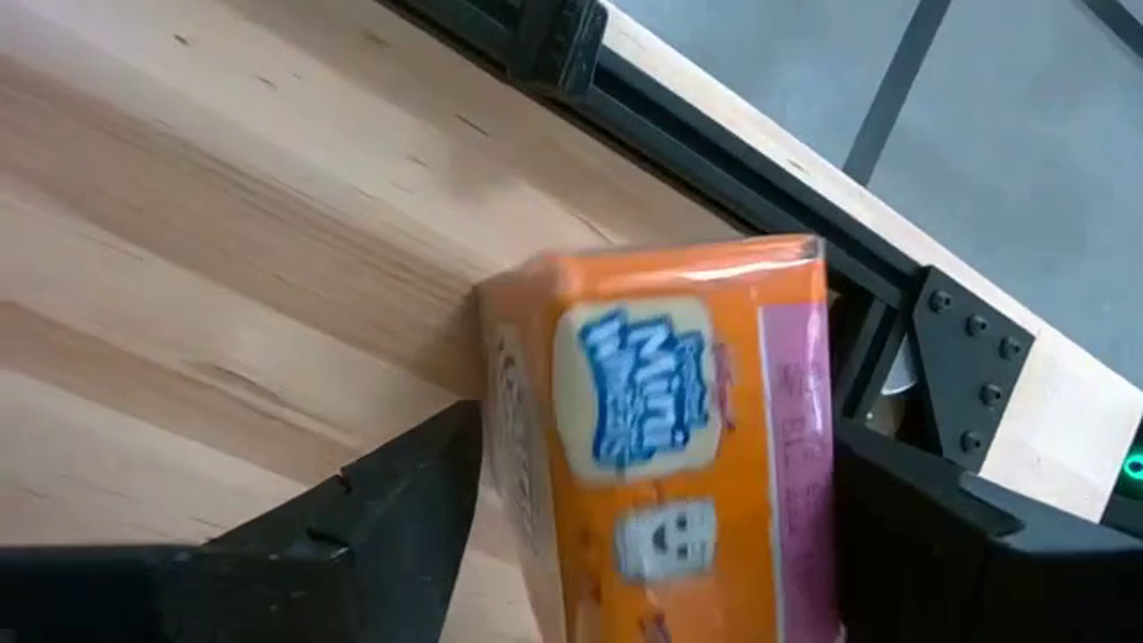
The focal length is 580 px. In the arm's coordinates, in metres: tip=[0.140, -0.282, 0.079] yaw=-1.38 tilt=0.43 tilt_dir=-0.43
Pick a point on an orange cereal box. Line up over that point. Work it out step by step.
Orange cereal box: pixel (656, 408)
Where the gripper would land: (638, 421)
Error right in the image ~ -0.011 m (as if seen from straight overhead; perspective puts the point's pixel right of the landing spot)
Error up in the image ~ 0.008 m
Image right, in the arm's axes = (cos(yaw), sin(yaw)) = (cos(-1.38), sin(-1.38)) = (0.190, -0.982)
Image up, in the arm's axes = (-sin(yaw), cos(yaw)) = (0.982, 0.190)
Move = error right * image right + error up * image up = -0.011 * (0.190, -0.982) + 0.008 * (0.982, 0.190) = (0.006, 0.012) m
Target = tip + move = (0.140, -0.282) + (0.006, 0.012) = (0.146, -0.270) m
Distance to move = sqrt(0.006**2 + 0.012**2) = 0.013 m
Lined up already (within 0.02 m)? 0.013 < 0.02, so yes
